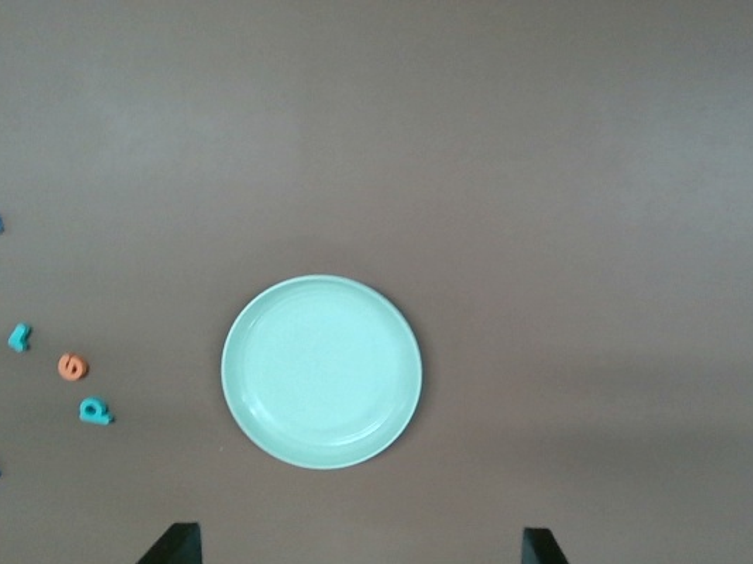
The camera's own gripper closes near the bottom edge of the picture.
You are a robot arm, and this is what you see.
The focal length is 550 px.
the round pale green plate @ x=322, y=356 lateral offset from jaws ... left: 6.7 cm
the round pale green plate distance along gripper axis ... 39.6 cm
